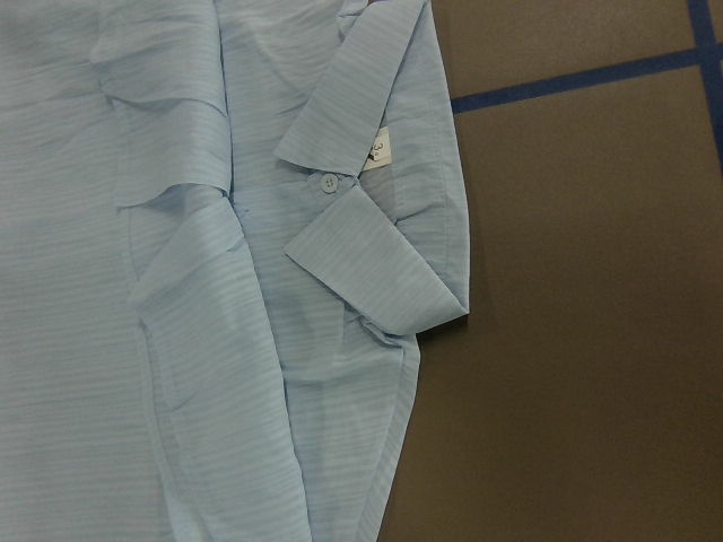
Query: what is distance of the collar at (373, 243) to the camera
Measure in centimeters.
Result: 32 centimeters
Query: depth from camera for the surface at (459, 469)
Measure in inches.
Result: 11 inches
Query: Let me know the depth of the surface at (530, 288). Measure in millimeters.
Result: 290 millimeters
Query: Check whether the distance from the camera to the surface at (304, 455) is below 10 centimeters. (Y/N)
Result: N
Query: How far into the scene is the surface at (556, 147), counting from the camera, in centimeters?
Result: 30 centimeters
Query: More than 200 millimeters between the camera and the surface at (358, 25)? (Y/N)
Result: Y
